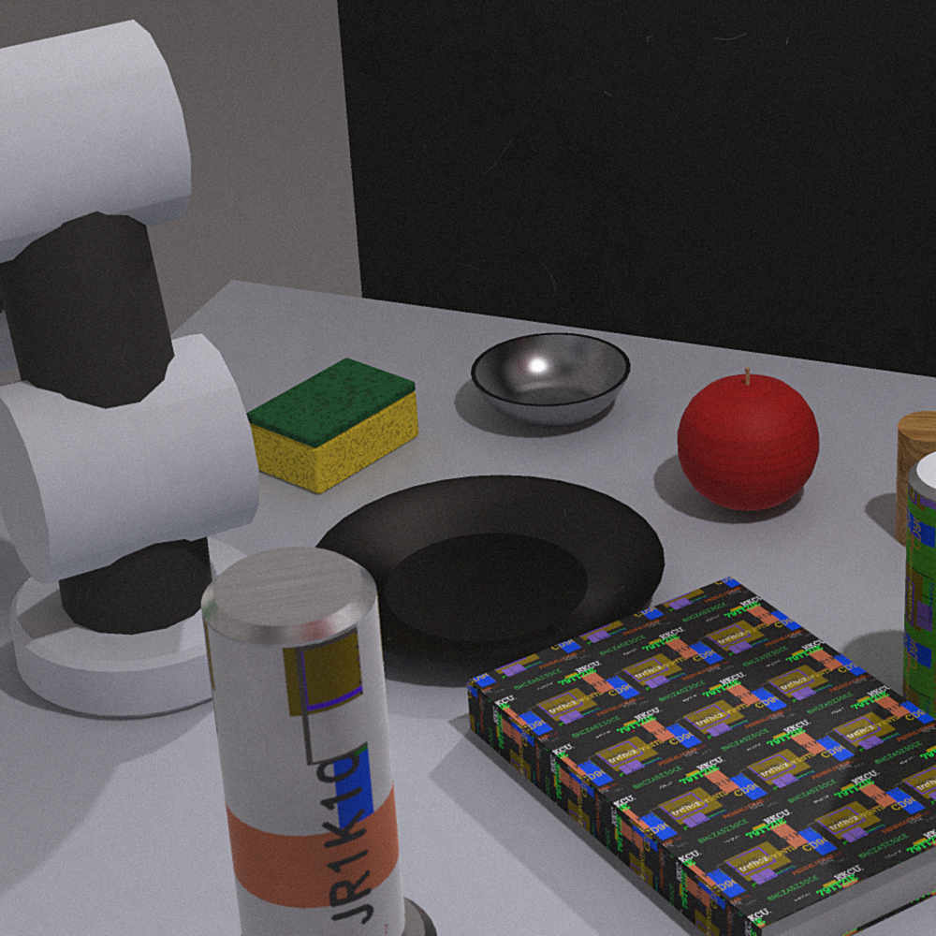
From the camera, how far is the bowl seen at (550, 377)?
The bowl seen at (550, 377) sits about 1.70 meters away.
I need to know: is the sponge seen at (333, 424) over 0.95 meters from the camera?
yes
Does pixel (760, 526) or the can seen at (304, 744) sit farther from the camera?
Pixel (760, 526) is the more distant one.
Kindly provide the distance between the bowl seen at (550, 377) and the plate seen at (498, 565).
Close to 0.22 meters.
I want the one farther from the camera, pixel (745, 826) or the plate seen at (498, 565).
It would be the plate seen at (498, 565).
